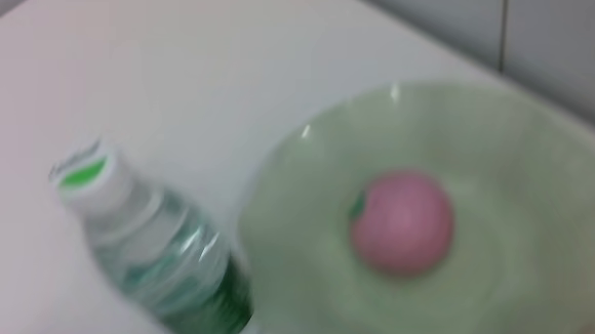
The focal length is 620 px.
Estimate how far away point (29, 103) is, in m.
0.54
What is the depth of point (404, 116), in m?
0.41
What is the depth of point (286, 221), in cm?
39.9
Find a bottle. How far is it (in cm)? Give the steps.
Pixel: (158, 249)
Edges: (119, 290), (199, 210)
Apparent size = sqrt((199 - 119)^2 + (290 - 210)^2) = 113 px
Real size ≈ 5.4 cm
Distance from the camera = focal length * real size / apparent size = 620 * 5.4 / 113 = 29.6 cm
